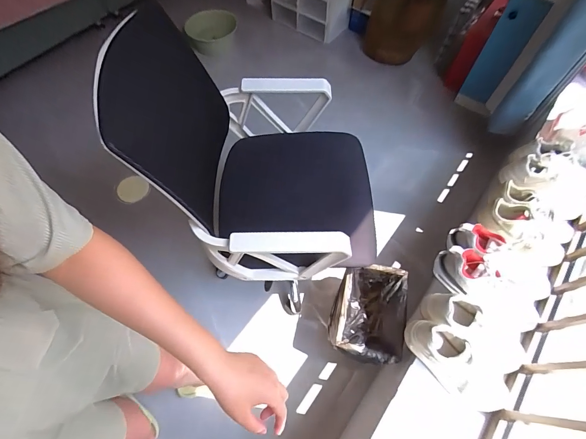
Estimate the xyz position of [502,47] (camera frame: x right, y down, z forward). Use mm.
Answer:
(912, -749, 1360)

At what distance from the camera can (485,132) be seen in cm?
149.3

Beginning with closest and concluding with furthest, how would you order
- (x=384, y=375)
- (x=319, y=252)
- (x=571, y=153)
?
1. (x=319, y=252)
2. (x=571, y=153)
3. (x=384, y=375)

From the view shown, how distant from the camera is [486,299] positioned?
31.35 inches

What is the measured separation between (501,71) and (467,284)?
112.3cm

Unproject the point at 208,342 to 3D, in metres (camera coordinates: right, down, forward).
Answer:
(-0.098, 0.143, 0.362)

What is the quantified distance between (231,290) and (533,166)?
1.107 metres

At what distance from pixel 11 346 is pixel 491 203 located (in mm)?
1095

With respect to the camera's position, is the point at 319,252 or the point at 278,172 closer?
the point at 319,252

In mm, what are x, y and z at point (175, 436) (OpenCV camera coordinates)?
(-387, 719, 1032)

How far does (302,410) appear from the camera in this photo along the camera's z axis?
104.7 centimetres

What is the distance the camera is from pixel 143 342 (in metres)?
0.581

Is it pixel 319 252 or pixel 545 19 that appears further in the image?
pixel 545 19

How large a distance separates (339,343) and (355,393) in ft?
1.398

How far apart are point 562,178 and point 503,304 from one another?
451 mm

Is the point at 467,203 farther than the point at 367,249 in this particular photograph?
Yes

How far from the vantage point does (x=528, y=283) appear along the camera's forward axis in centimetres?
82.7

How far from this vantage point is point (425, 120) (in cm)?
169.5

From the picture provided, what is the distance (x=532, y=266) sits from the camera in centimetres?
88.2

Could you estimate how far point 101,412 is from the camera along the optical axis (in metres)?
0.589

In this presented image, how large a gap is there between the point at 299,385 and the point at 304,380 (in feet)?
0.084

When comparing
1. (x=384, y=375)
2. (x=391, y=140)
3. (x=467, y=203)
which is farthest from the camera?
(x=391, y=140)

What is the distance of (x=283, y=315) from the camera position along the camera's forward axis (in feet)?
3.962
